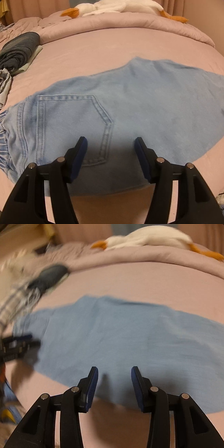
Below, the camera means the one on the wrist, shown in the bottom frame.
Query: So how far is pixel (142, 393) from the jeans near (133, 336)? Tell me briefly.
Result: The real-world distance between pixel (142, 393) and the jeans near (133, 336) is approximately 12.0 centimeters.
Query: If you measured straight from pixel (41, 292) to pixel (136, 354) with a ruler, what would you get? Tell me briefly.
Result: Between pixel (41, 292) and pixel (136, 354), the distance is 53.8 centimeters.
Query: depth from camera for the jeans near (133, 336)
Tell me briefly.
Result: The jeans near (133, 336) lies at roughly 18.1 centimeters from the camera.
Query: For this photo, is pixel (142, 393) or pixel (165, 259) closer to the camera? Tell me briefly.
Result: Depth-wise, of pixel (142, 393) and pixel (165, 259), the nearer is pixel (142, 393).
